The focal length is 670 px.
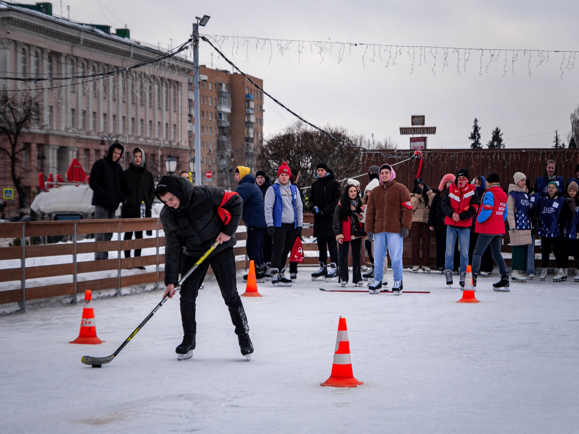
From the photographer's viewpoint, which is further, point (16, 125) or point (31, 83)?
point (31, 83)

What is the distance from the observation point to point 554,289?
11.6 meters

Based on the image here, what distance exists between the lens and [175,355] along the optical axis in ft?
20.3

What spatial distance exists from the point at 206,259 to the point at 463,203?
6.42 m

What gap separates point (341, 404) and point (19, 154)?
43112 millimetres

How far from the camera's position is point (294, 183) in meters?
12.9

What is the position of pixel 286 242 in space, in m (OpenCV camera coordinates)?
(-0.05, 0.46, 12.26)

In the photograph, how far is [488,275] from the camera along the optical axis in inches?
546

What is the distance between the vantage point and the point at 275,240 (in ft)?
38.7

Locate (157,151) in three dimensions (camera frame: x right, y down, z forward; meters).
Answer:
(-13.05, -6.43, 66.38)

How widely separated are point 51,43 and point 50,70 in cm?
220

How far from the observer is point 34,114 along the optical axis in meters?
36.5

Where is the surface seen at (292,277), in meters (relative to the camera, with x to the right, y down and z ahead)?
(0.06, 1.15, 12.72)

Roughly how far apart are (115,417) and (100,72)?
52491mm

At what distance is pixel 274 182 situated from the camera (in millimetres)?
12419

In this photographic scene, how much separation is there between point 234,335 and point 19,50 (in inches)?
1814

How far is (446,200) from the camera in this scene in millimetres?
11728

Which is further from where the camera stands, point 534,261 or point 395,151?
point 395,151

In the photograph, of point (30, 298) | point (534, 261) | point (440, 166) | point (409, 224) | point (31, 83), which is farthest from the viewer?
point (31, 83)

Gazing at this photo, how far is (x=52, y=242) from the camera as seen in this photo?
418 inches

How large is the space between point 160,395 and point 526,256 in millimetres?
10409

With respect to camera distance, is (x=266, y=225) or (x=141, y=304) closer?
(x=141, y=304)

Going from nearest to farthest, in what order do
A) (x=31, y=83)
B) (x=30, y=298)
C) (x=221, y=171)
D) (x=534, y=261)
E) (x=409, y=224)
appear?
1. (x=30, y=298)
2. (x=409, y=224)
3. (x=534, y=261)
4. (x=31, y=83)
5. (x=221, y=171)
